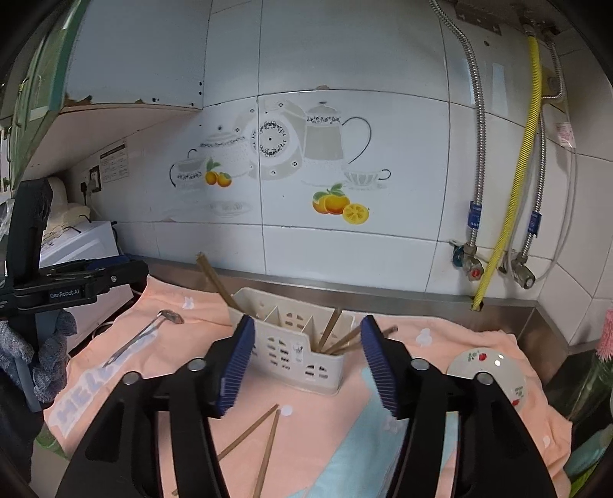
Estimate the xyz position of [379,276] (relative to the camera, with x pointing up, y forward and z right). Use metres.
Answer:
(-0.030, 0.439, 0.142)

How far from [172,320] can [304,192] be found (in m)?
0.417

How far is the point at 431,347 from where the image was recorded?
42.0 cm

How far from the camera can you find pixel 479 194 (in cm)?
28.8

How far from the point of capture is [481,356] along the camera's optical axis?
35.5cm

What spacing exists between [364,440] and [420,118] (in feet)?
1.676

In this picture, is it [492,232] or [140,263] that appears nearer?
[140,263]

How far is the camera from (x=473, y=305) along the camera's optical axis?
15.12 inches

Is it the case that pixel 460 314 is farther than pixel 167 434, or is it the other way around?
pixel 460 314

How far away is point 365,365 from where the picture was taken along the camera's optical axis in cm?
41.0

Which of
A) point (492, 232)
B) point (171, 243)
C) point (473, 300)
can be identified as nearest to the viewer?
point (492, 232)

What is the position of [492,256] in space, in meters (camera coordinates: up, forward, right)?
(0.008, 0.348, 0.356)

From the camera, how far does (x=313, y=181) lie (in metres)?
0.391

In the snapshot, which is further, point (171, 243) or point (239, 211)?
point (171, 243)

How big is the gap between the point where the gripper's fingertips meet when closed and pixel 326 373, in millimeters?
242

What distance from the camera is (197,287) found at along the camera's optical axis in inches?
21.13

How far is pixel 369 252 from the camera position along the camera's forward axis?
42.3cm

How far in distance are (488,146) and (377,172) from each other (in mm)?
217

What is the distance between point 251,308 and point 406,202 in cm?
32.8

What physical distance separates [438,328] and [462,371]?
0.105 m

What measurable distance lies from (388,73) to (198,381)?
1.439ft

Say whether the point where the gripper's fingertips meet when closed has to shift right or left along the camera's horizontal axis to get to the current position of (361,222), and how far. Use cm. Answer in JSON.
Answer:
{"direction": "right", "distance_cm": 9.6}

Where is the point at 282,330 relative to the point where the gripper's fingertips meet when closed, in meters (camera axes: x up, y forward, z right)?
(-0.059, 0.181, -0.033)

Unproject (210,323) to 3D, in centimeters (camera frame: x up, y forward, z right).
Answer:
(-14.7, 50.8, -22.4)

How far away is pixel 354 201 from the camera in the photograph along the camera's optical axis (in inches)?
15.35

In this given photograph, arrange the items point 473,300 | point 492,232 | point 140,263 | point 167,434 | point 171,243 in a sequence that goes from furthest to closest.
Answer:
point 171,243, point 473,300, point 492,232, point 167,434, point 140,263

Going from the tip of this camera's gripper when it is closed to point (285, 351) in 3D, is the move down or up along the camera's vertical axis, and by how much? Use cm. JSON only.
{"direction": "down", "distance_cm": 9.9}
